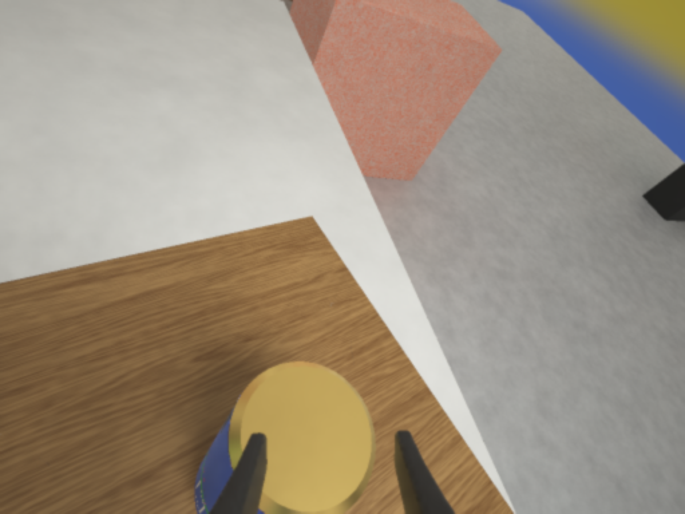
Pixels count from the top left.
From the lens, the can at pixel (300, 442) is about 0.165m away.
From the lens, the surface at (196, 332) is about 0.303m away.
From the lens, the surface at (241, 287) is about 0.342m away.
